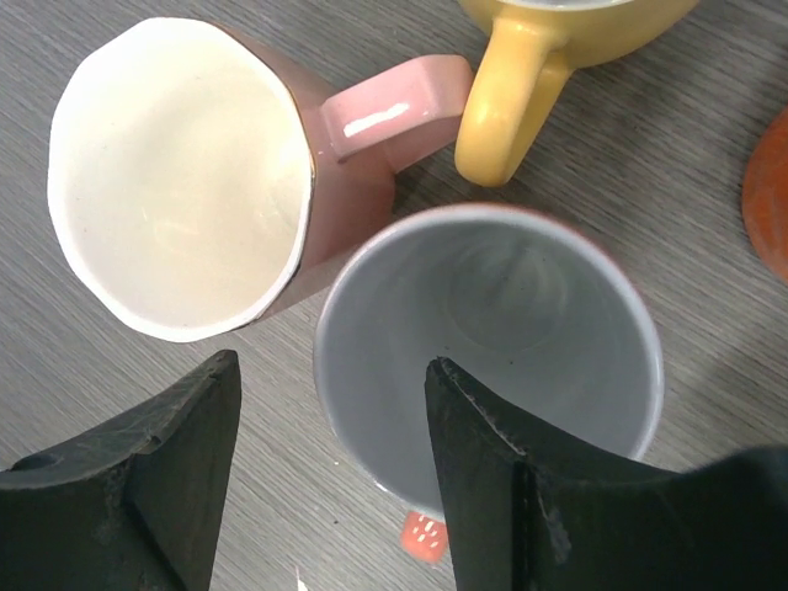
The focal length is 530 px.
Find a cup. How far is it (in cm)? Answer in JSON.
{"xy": [477, 286], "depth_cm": 22.3}
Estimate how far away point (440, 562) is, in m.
0.25
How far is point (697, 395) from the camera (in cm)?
20.0
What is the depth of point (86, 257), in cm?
15.2
